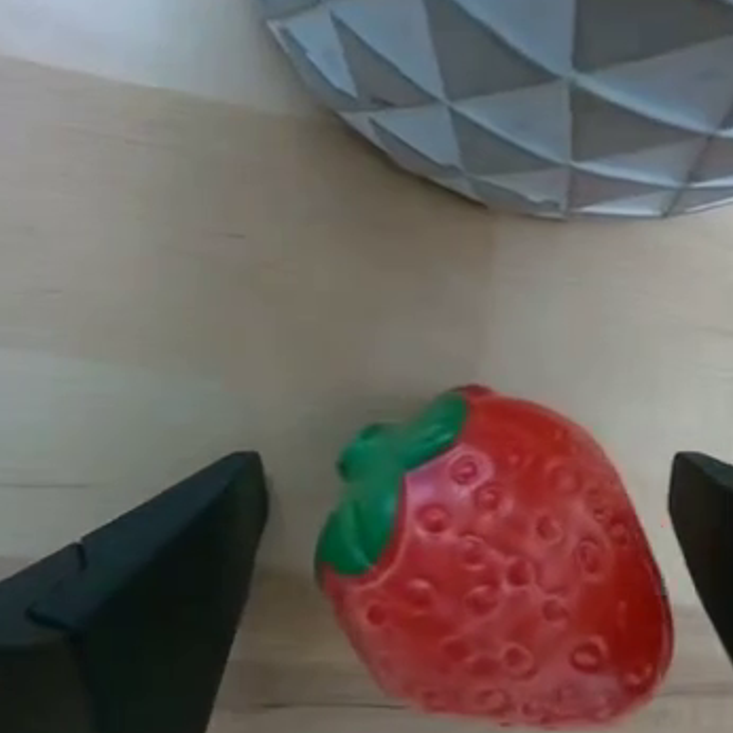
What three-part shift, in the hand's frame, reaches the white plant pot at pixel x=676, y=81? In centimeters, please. Head 1.2 cm right, 5.8 cm up and 3.1 cm back.
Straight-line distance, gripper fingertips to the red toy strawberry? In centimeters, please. The red toy strawberry is 3.1 cm away.
